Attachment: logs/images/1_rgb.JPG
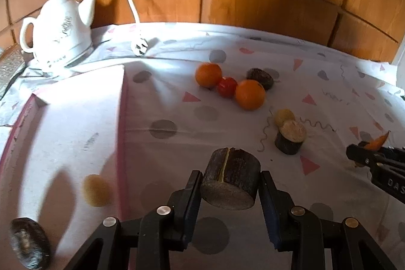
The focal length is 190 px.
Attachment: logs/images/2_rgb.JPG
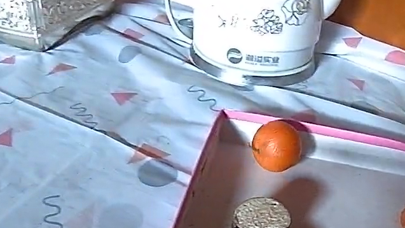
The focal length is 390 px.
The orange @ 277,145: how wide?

~0.041 m

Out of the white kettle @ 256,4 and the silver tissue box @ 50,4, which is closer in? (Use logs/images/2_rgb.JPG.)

the white kettle

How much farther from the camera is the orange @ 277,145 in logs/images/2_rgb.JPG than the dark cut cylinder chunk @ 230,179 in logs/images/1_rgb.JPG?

0.194 m

